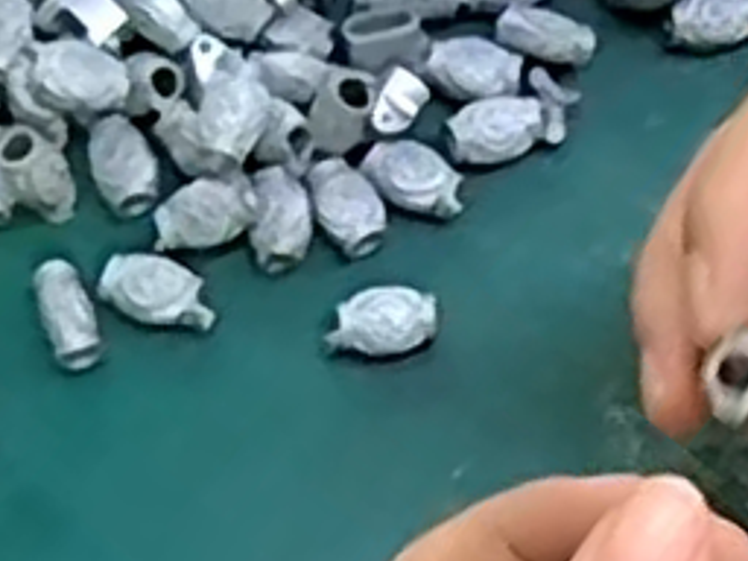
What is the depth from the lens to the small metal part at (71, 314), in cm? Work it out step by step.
Edge pixels: (43, 261), (89, 368)
True size parallel to the image plane ≈ 2.2 cm
Apparent size = sqrt((89 - 43)^2 + (368 - 261)^2) = 116 px
Focal length ≈ 1670 px
Distance from the camera = focal length * true size / apparent size = 1670 * 2.2 / 116 = 31.7 cm
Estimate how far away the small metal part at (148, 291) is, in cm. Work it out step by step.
Edge pixels: (96, 288), (202, 295)
True size parallel to the image plane ≈ 2.0 cm
Apparent size = sqrt((202 - 96)^2 + (295 - 288)^2) = 106 px
Distance from the camera = focal length * true size / apparent size = 1670 * 2.0 / 106 = 31.5 cm
